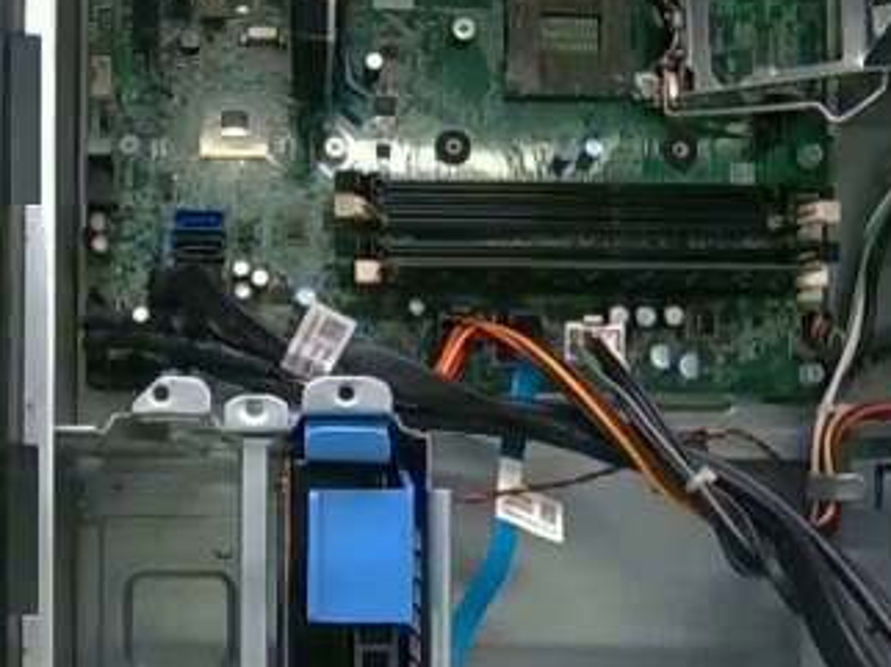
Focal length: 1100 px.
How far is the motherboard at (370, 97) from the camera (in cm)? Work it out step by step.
Actual span ≈ 23.6 cm
Endpoints: (86, 92), (831, 106)
Apparent span = sqrt((831 - 86)^2 + (106 - 92)^2) = 745 px
Distance from the camera = focal length * actual span / apparent span = 1100 * 23.6 / 745 = 34.8 cm
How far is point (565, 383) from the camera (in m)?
0.309
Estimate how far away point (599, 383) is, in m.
0.317
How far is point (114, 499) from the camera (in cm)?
37.0
